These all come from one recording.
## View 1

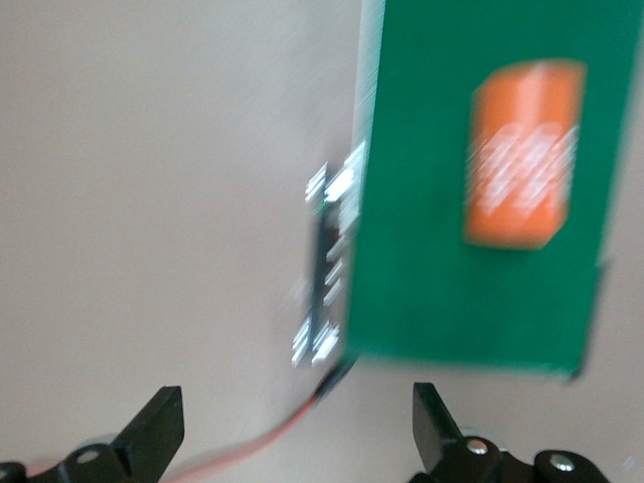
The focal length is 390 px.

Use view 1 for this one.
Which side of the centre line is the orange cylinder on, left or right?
right

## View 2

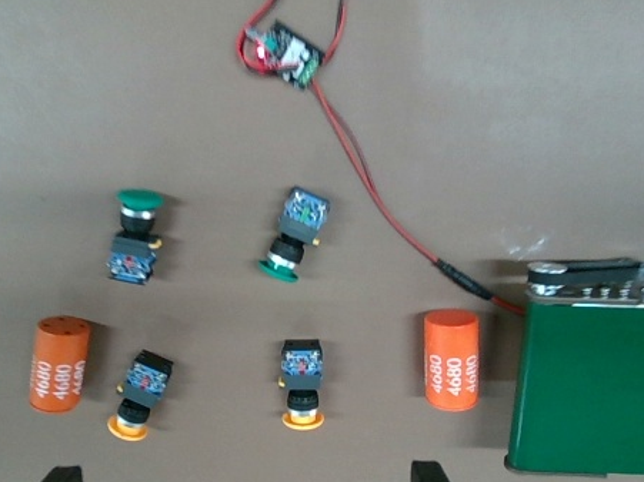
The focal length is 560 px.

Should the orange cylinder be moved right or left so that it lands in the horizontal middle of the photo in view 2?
right

